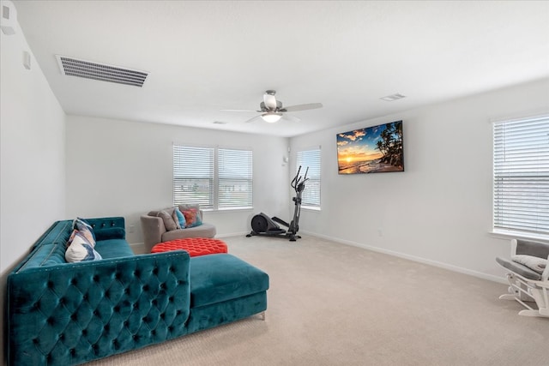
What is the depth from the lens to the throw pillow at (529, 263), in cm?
285.9
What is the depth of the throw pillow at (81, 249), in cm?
222.1
